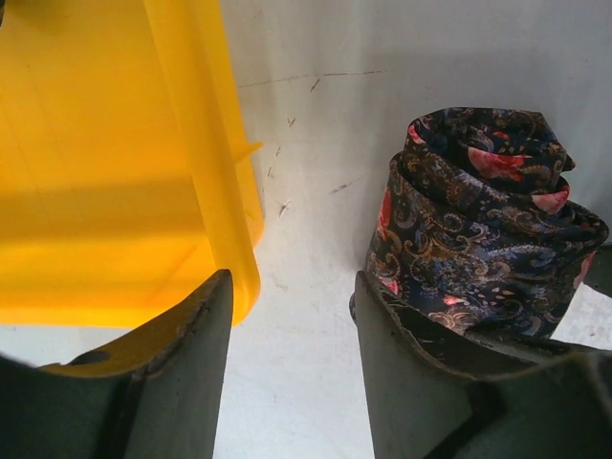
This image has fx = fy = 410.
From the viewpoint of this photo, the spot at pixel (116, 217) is 23.0 cm away.
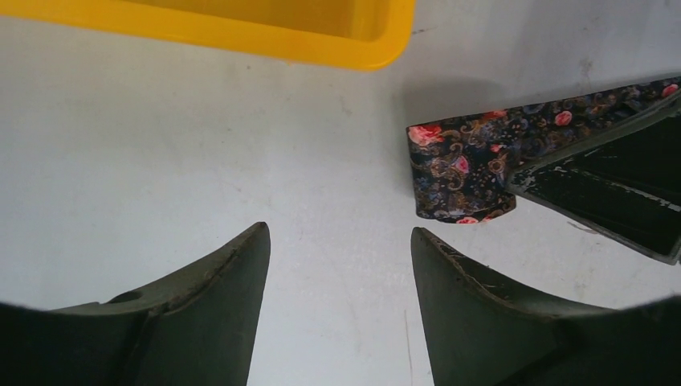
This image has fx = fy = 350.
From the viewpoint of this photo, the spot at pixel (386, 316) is 25.1 cm away.
